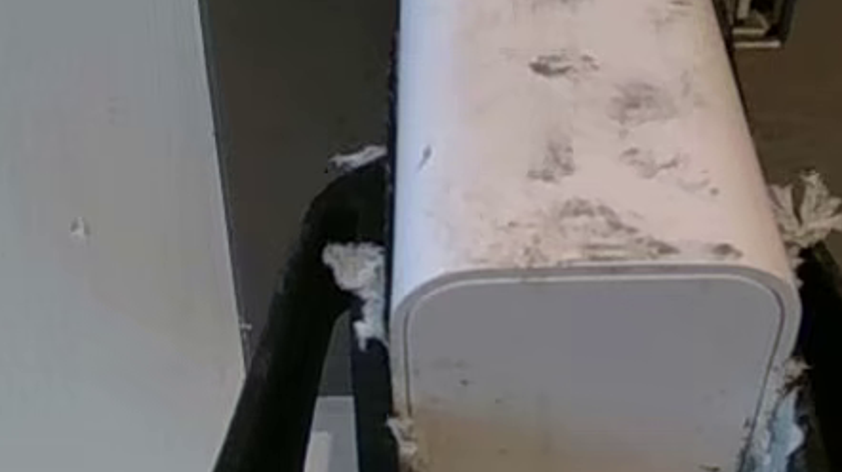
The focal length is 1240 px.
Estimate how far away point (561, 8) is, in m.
0.10
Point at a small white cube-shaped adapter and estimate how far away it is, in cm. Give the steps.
Pixel: (589, 255)
Opposite edges: (391, 292), (795, 292)
Span in the image = 795 - 391 = 404 px
Physical span ≈ 2.8 cm
Distance from the camera = focal length · physical span / span in the image = 1240 · 2.8 / 404 = 8.6 cm
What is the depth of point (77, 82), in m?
0.14
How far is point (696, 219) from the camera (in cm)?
8.8
